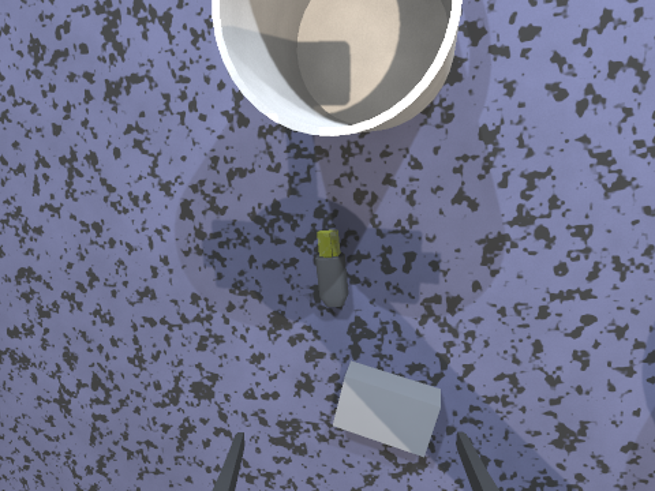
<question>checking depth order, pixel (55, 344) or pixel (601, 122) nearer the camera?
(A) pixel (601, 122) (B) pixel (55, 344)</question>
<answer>A</answer>
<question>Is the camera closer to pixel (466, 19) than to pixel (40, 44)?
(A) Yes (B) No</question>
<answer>A</answer>
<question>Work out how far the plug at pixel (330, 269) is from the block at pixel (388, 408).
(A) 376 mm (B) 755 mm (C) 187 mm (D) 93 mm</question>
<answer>D</answer>
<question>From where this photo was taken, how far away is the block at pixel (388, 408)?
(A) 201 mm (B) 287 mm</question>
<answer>B</answer>
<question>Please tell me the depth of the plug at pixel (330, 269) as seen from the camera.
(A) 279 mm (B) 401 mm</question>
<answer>A</answer>
